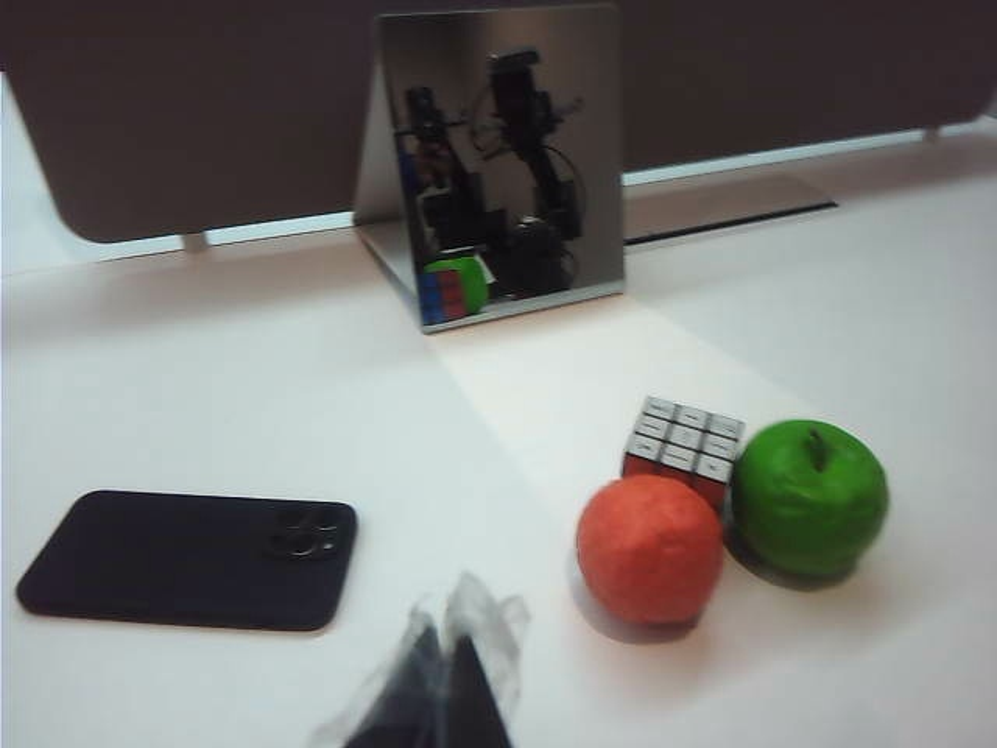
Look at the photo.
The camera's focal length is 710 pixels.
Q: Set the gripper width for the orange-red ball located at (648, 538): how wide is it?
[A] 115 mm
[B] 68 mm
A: B
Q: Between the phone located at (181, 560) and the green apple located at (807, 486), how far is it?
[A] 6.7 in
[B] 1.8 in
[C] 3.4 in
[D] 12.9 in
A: D
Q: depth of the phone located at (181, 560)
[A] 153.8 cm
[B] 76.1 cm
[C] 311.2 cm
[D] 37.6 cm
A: D
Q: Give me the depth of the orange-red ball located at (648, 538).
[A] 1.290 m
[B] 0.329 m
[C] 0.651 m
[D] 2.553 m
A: B
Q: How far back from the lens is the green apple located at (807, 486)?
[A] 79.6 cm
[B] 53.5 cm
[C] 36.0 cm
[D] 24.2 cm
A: C
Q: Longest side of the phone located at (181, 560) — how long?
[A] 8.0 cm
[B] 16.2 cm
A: B
